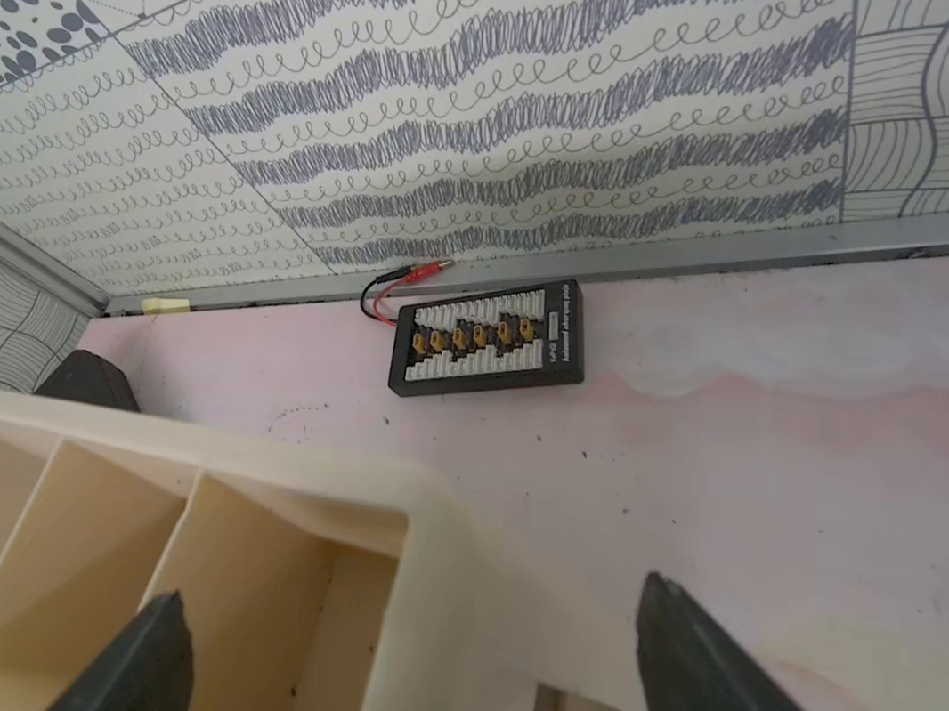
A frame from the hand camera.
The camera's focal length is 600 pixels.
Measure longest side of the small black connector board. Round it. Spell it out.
fourteen centimetres
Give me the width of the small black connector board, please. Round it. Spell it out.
seven centimetres
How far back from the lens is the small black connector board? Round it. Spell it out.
forty-two centimetres
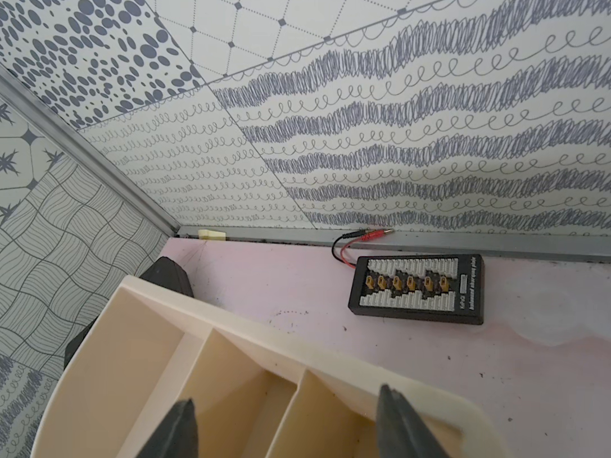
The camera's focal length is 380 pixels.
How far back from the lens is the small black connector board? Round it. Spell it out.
forty-two centimetres
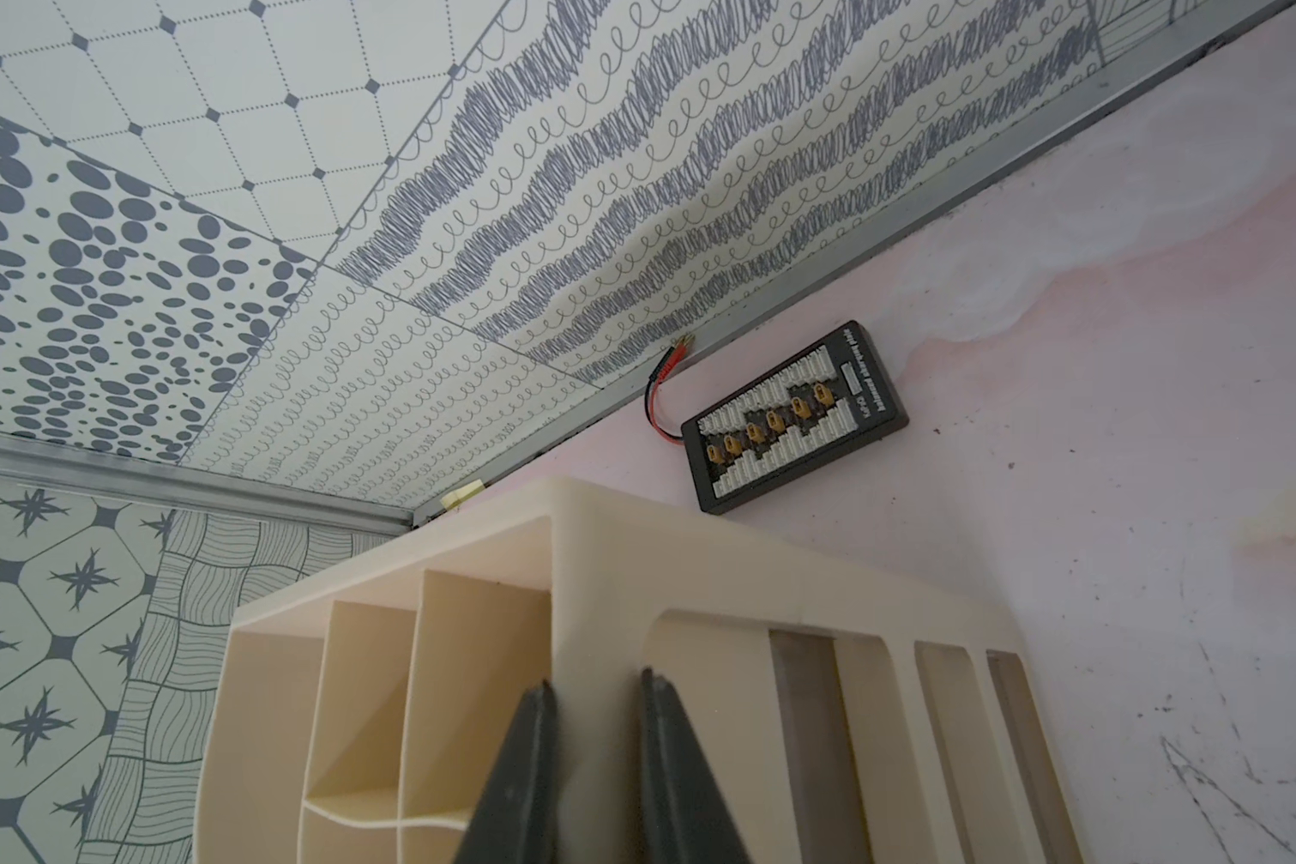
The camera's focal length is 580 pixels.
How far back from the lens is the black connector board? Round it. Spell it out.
thirty-six centimetres
